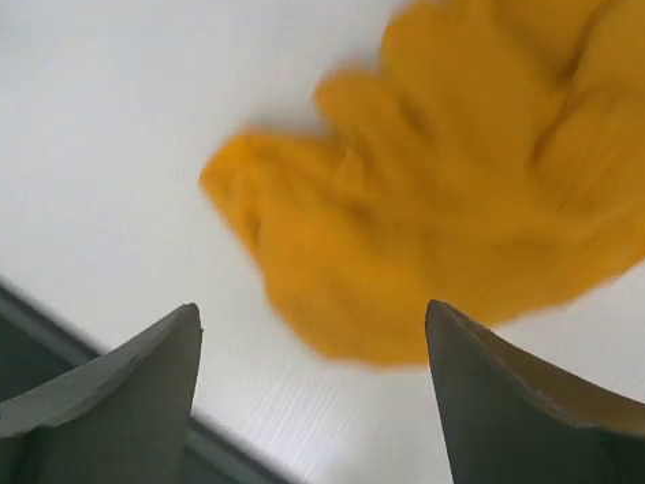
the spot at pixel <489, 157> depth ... 13.6 inches.
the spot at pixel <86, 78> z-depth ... 16.9 inches.
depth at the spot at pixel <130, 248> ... 17.9 inches.
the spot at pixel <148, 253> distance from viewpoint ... 17.7 inches.
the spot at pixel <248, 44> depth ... 15.3 inches.
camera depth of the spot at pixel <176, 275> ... 17.6 inches.
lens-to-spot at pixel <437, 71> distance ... 13.6 inches.
